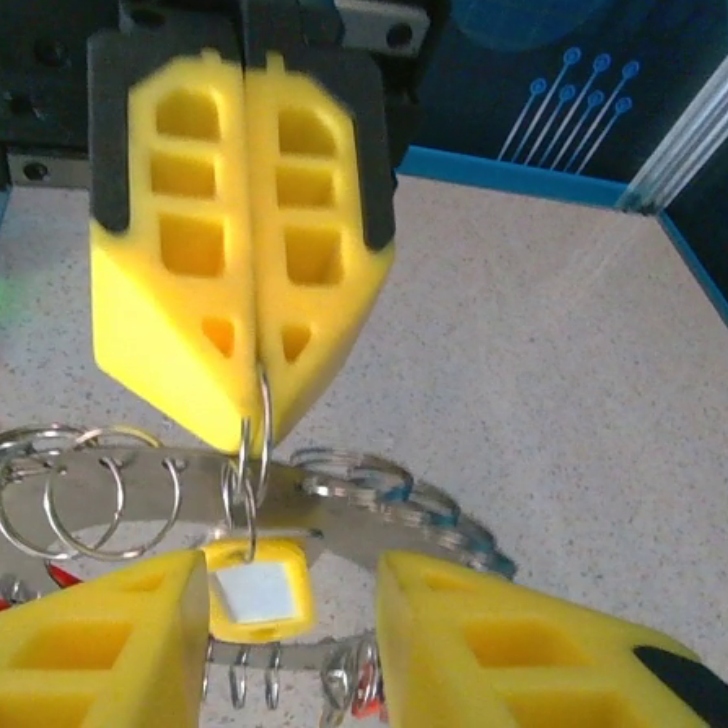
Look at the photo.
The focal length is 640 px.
[request] how far is the yellow tag at (264, 596) off the gripper centerline, left or right?
[reply] left: 5 mm
[request] how much further forward from fingertips to the yellow tag at (264, 596)
Options: 27 mm | 12 mm
[reply] 12 mm
[request] In the wrist-mounted camera's picture, how far above or below the tool's aim does the yellow tag at (264, 596) appear?
[reply] down: 17 mm
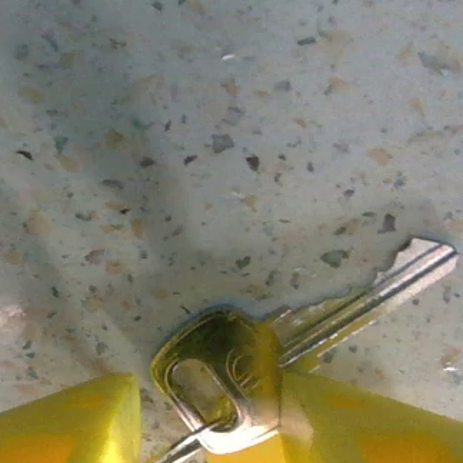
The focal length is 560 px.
[request] how far is the key at (306, 330) off the gripper centerline, left or right?
[reply] right: 16 mm
[request] how much further forward from fingertips to the key at (306, 330)
[reply] 6 mm
[request] In the wrist-mounted camera's picture, how far above or below the tool's aim does the key at (306, 330) appear?
[reply] up: 10 mm
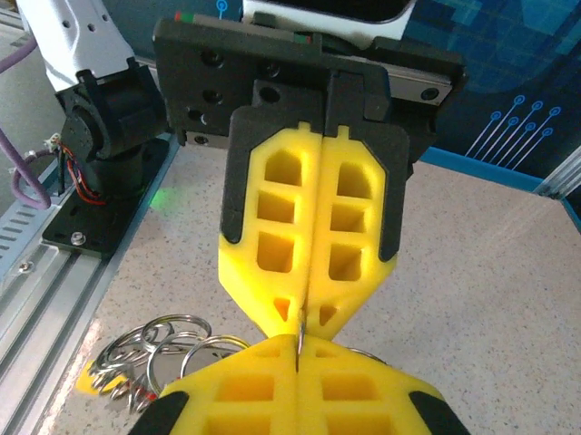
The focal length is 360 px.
[request] how far is the yellow tag at (85, 380) off the gripper centerline, left or right?
Options: left: 171 mm | right: 171 mm
[reply] left: 171 mm
[request] how much further forward from fingertips to the yellow tag at (85, 380)
Options: 132 mm | 33 mm | 66 mm
[reply] 132 mm
[request] In the wrist-mounted camera's picture, how far above or below the tool's aim does the yellow tag at (85, 380) appear?
Options: up: 173 mm | down: 173 mm
[reply] down: 173 mm
